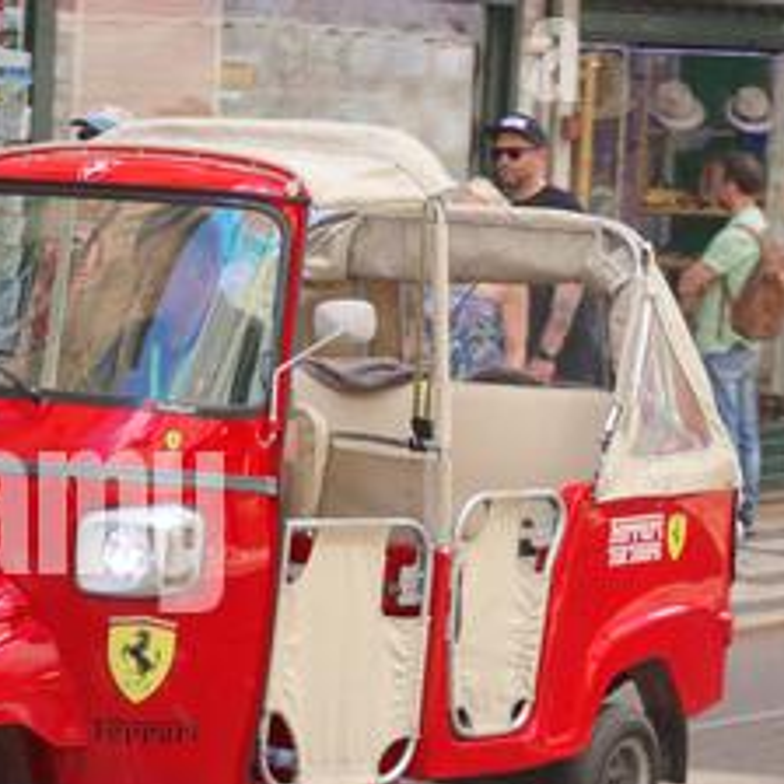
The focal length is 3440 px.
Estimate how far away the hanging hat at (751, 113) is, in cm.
2045.3
